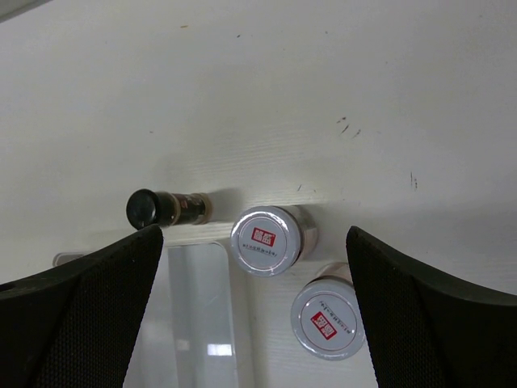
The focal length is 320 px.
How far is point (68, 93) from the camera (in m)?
0.490
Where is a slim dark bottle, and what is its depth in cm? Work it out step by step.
Position in the image: (166, 209)
Opposite edges: (167, 192), (170, 225)
Size in pixels = √((170 - 167)² + (225 - 192)²) = 33 px
Actual size ≈ 3.4 cm
Distance from the camera = focal length · actual size / size in pixels = 320 · 3.4 / 33 = 33.0 cm
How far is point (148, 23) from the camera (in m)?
0.443
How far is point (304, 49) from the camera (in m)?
0.364
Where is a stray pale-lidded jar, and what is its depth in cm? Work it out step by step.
Position in the image: (271, 238)
Opposite edges: (273, 206), (274, 274)
Size in pixels = √((274 - 273)² + (274 - 206)²) = 68 px
Actual size ≈ 5.8 cm
Distance from the camera = focal length · actual size / size in pixels = 320 · 5.8 / 68 = 27.3 cm
